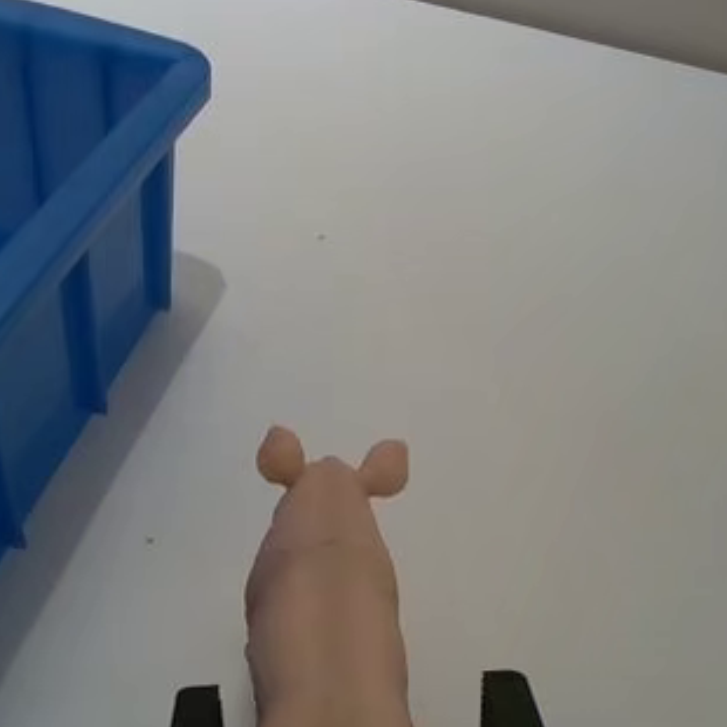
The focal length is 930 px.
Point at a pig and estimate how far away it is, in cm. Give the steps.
Pixel: (327, 620)
Edge pixels: (249, 667), (406, 672)
Apparent size = sqrt((406 - 249)**2 + (672 - 667)**2) = 157 px
Real size ~ 2.8 cm
Distance = focal length * real size / apparent size = 930 * 2.8 / 157 = 16.6 cm
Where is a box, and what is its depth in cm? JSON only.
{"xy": [85, 266], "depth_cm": 20.3}
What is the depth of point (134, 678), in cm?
19.9
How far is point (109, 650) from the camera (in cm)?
20.3
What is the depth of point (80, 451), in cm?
23.8
